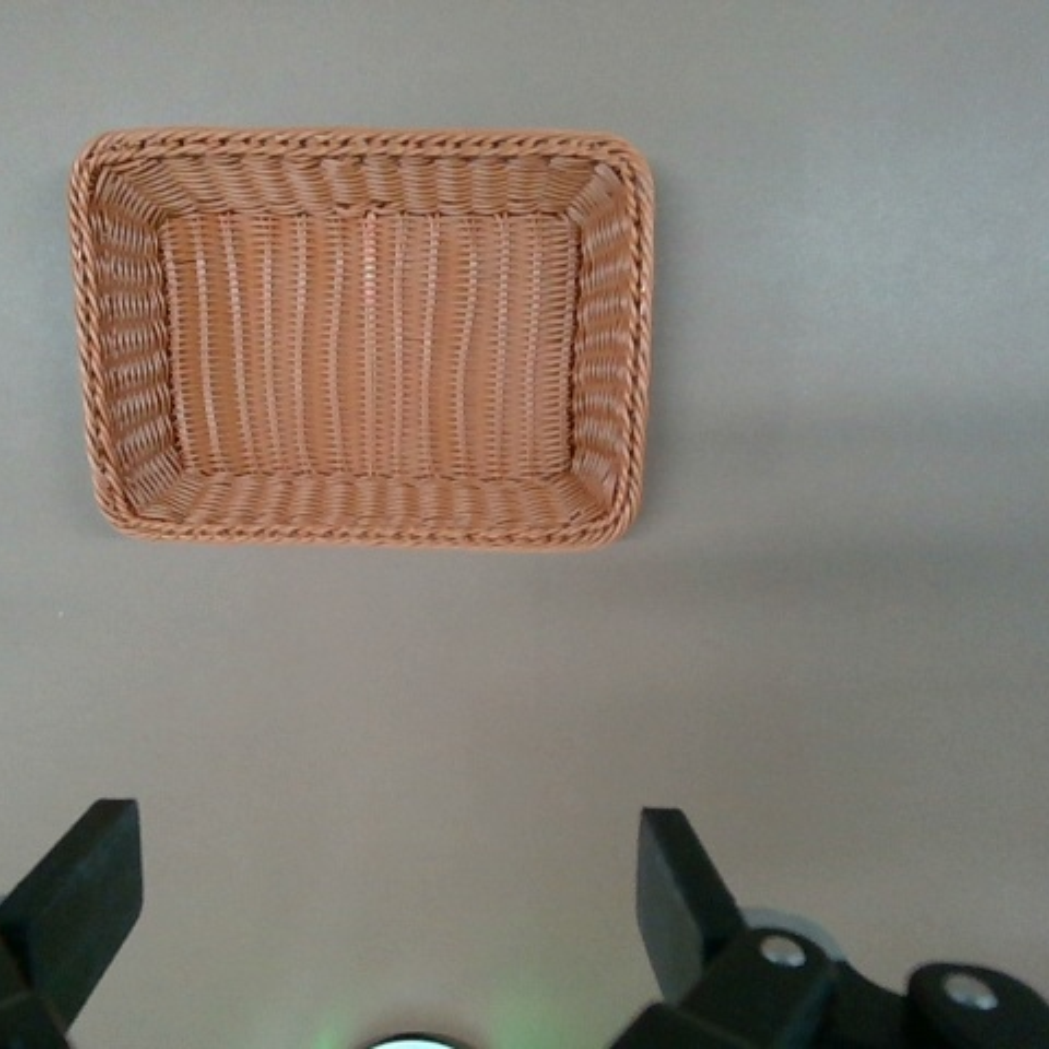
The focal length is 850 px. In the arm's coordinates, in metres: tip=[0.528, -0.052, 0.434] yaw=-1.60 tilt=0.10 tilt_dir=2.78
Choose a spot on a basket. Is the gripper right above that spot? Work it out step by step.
Basket: pixel (357, 337)
Spot straight below the gripper: (447, 523)
Gap right in the image ≈ -0.058 m
Gap up in the image ≈ 0.118 m
Image right, in the arm's axes = (cos(yaw), sin(yaw)) = (cos(-1.60), sin(-1.60)) = (-0.029, -1.000)
Image up, in the arm's axes = (-sin(yaw), cos(yaw)) = (1.000, -0.029)
Move = gap right × image right + gap up × image up = -0.058 × (-0.029, -1.000) + 0.118 × (1.000, -0.029) = (0.120, 0.055) m
Goal = tip + move = (0.528, -0.052) + (0.120, 0.055) = (0.648, 0.003) m
Length of the move = √(0.120² + 0.055²) = 0.132 m
Lined up (within 0.02 m)? 0.132 ≥ 0.02, so no
